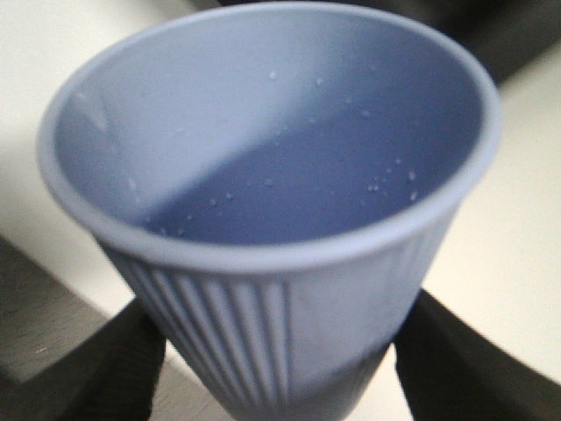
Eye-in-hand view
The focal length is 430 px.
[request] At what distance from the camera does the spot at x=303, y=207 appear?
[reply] 0.140 m or so.
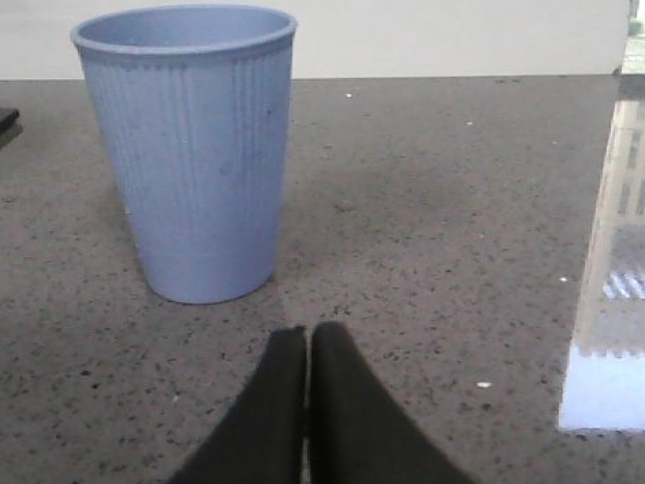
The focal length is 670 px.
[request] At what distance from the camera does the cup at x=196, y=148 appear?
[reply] 0.231 m or so.
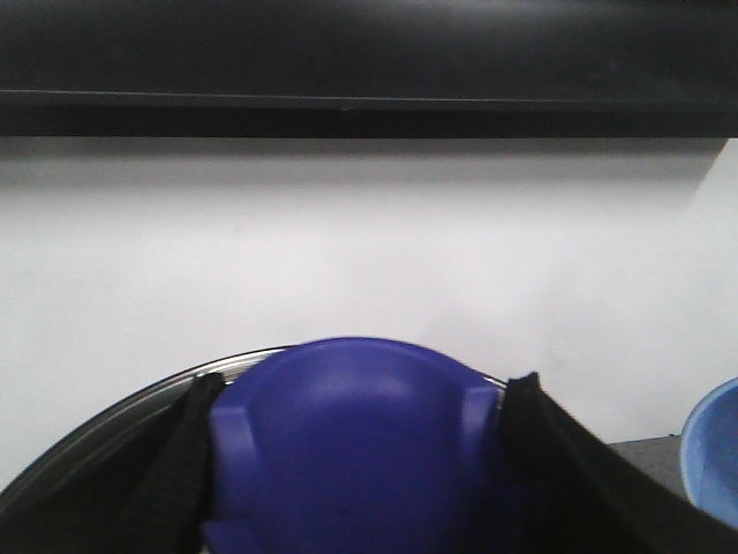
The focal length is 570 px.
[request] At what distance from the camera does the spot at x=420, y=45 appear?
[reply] 0.307 m or so.
